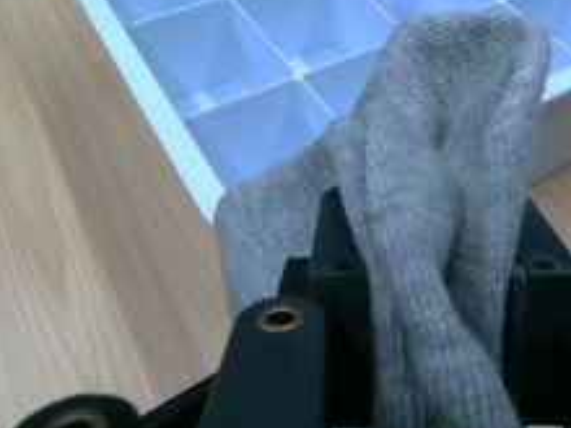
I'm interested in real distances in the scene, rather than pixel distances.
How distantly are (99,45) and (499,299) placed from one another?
0.33m

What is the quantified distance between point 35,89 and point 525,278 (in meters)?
0.32

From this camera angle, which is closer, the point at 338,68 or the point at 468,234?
the point at 468,234

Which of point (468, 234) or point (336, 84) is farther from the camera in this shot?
point (336, 84)

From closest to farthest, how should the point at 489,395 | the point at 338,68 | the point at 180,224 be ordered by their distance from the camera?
the point at 489,395 → the point at 338,68 → the point at 180,224

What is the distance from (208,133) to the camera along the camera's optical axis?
0.24 metres

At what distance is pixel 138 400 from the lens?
22.4cm

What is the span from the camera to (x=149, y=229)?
0.892ft

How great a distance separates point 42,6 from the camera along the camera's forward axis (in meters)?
0.38

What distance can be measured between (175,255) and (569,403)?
208 mm

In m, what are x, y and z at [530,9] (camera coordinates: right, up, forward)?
(0.130, 0.109, 0.278)

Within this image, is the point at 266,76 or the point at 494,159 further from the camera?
the point at 266,76

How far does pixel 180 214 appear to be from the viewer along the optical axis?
0.28m

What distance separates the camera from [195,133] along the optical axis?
239mm

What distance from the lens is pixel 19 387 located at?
23.3cm

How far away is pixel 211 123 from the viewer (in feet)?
0.79

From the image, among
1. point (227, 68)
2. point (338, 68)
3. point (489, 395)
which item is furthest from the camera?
point (227, 68)

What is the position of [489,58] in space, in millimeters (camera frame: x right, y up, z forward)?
(36, 28, 95)

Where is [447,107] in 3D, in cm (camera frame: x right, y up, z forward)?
(2.9, 1.9, 9.8)

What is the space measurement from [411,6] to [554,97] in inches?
6.72

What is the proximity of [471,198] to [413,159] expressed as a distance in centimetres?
1.1

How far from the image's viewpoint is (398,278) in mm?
75

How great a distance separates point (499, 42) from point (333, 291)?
0.179 ft
